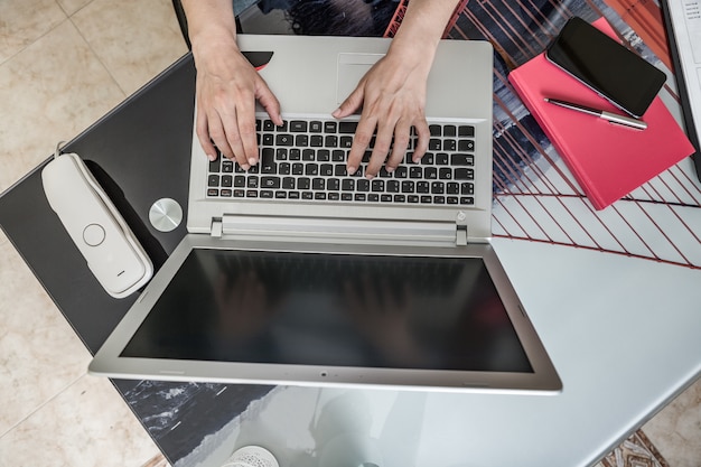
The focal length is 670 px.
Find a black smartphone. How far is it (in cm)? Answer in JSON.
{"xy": [606, 66], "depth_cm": 85.2}
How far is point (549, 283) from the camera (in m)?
0.856
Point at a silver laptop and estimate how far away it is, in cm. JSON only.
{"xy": [342, 248], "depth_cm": 78.6}
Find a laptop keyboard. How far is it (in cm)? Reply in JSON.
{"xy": [328, 178], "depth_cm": 81.8}
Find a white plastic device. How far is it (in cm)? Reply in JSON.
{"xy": [95, 226], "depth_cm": 82.3}
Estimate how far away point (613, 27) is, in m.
0.878
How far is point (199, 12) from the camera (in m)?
0.852
